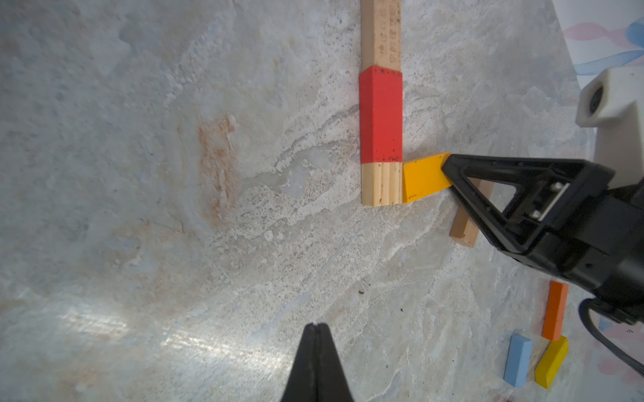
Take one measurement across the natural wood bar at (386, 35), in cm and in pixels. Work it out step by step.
True size ≈ 2.8 cm
Edge pixels: (361, 35), (401, 35)
Size in pixels = 401 - 361 = 40 px
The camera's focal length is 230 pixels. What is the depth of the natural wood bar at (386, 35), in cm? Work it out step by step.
Depth = focal length · true size / size in pixels = 230 · 2.8 / 40 = 16.1 cm
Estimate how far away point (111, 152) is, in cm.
10.3
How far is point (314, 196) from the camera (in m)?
0.15
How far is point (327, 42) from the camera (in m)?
0.15
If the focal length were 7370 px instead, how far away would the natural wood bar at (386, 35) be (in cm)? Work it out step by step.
Depth = focal length · true size / size in pixels = 7370 · 2.8 / 40 = 515.9 cm
